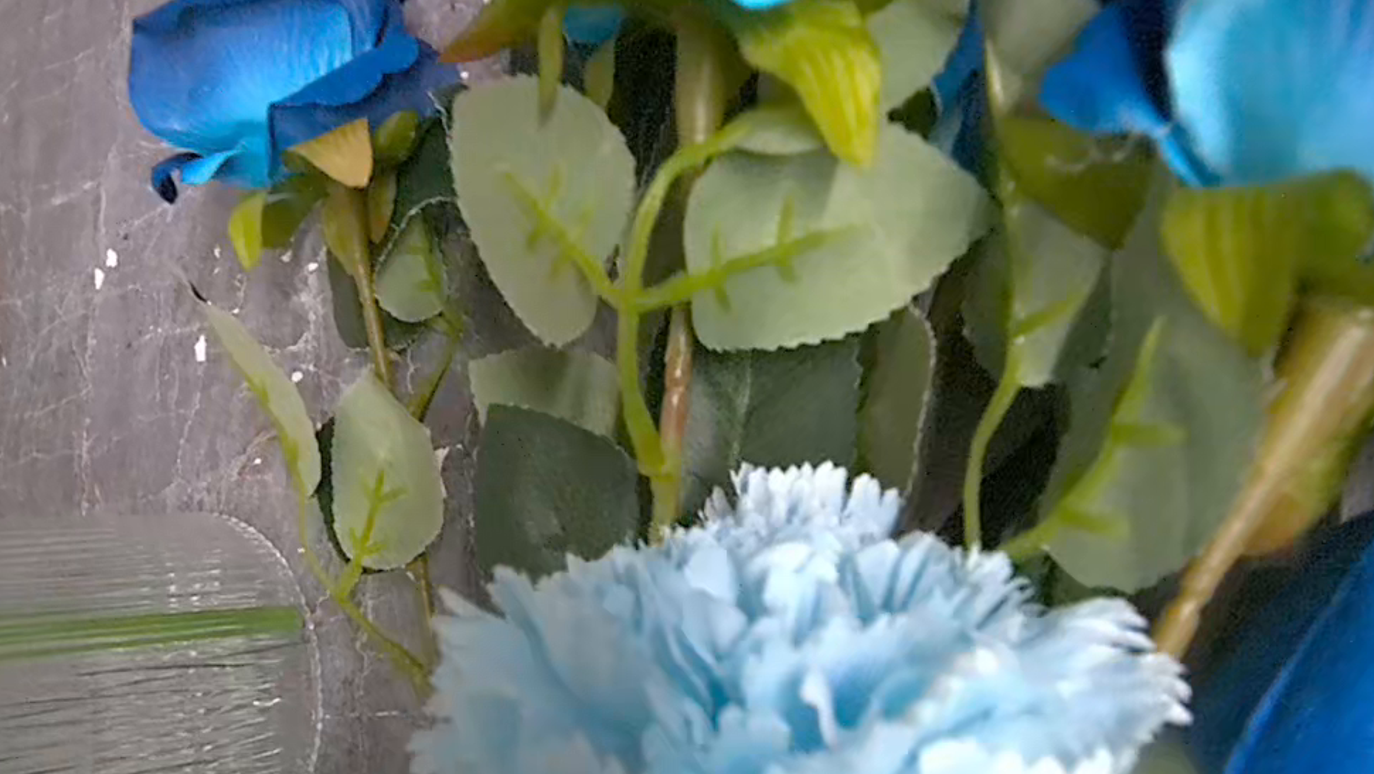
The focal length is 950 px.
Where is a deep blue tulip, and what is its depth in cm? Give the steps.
Location: (278, 48)
Opposite edges: (139, 117), (401, 8)
Size in the image = sqrt((401 - 139)^2 + (117 - 8)^2) = 284 px
Physical size ≈ 5.9 cm
Depth = focal length * physical size / size in the image = 950 * 5.9 / 284 = 19.7 cm
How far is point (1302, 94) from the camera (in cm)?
7.4
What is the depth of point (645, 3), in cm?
11.2
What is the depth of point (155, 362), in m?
0.277
